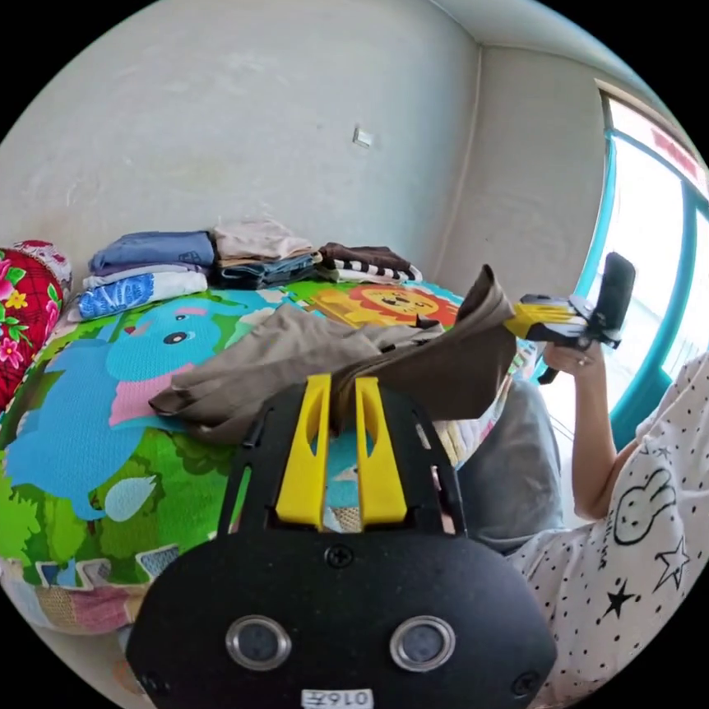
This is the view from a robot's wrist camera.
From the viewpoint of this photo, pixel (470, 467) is 0.494 m away.
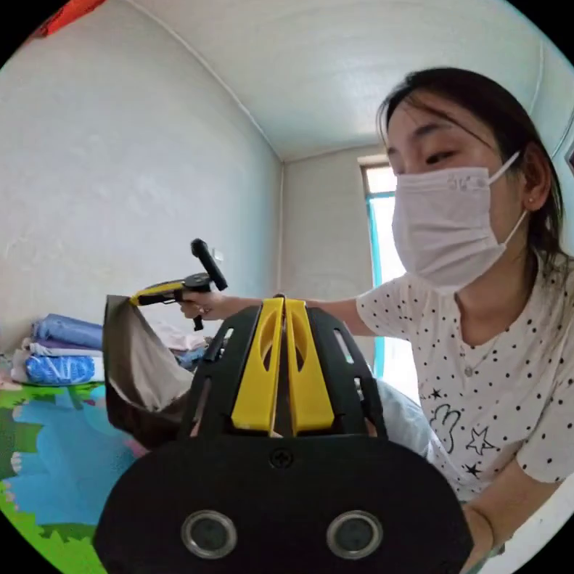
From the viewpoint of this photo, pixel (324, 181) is 2.625 m away.
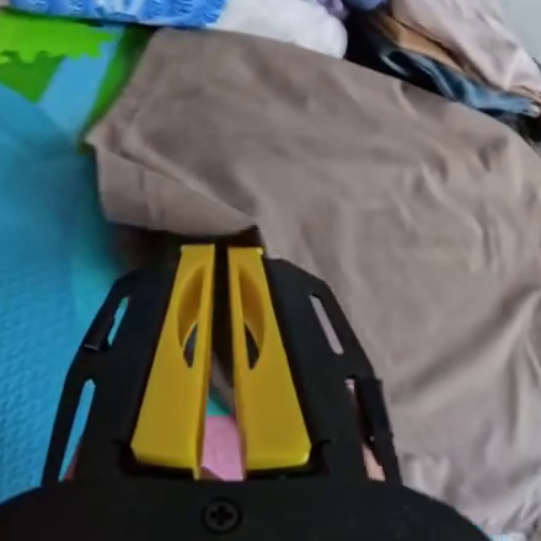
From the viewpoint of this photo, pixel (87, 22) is 0.294 m away.
